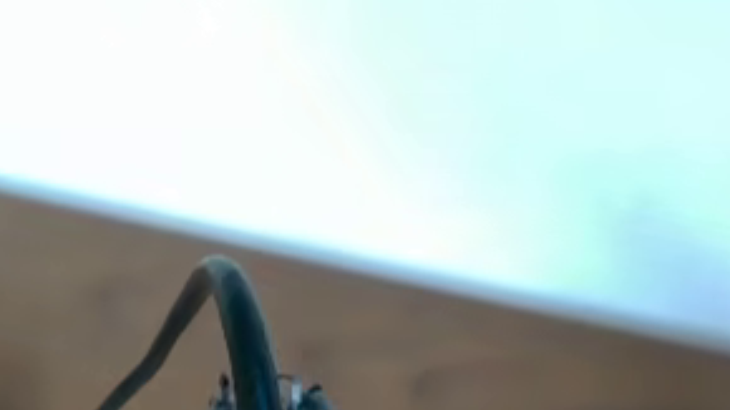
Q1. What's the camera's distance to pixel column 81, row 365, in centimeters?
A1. 64.9

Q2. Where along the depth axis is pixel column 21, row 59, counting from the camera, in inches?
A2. 27.2

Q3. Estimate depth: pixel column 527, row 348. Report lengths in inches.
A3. 25.2

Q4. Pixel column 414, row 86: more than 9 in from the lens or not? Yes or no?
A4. yes

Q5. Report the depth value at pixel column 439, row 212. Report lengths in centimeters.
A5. 63.1

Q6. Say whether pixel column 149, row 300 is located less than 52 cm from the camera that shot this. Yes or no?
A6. no

